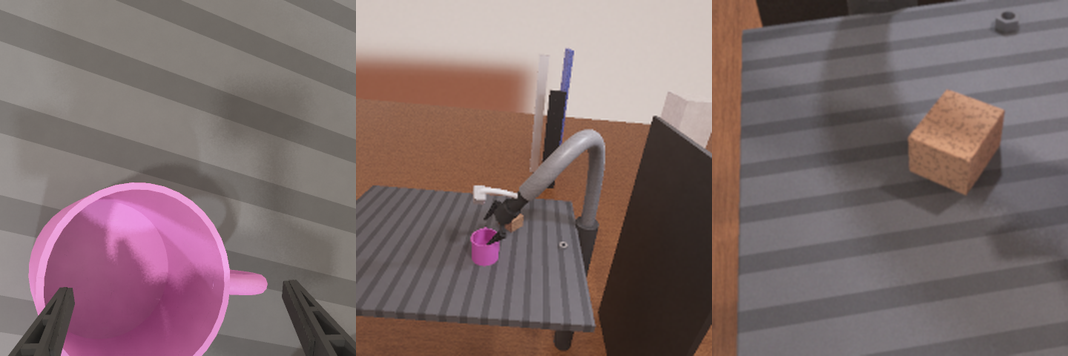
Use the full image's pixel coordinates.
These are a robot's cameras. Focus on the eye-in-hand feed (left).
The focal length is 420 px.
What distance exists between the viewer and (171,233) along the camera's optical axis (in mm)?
239

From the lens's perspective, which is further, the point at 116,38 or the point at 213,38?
the point at 213,38

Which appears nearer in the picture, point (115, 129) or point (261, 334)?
point (115, 129)

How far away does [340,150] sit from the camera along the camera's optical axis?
32.4 centimetres

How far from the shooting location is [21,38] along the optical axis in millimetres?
246

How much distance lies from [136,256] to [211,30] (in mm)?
164

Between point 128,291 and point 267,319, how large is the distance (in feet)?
0.33

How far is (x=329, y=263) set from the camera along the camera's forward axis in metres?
0.31

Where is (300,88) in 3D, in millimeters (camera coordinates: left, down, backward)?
(-91, -67, -318)

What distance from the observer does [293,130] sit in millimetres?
311

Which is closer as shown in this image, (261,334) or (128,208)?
(128,208)

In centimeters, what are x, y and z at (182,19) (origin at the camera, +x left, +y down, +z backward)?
(-0.3, -10.8, -28.8)

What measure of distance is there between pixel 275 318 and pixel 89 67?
205mm

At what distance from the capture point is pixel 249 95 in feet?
0.98

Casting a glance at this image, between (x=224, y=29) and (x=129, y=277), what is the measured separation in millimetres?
183

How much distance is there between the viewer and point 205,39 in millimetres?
293

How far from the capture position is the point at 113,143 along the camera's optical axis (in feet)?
0.85

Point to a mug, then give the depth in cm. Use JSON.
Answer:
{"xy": [137, 273], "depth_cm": 25.1}
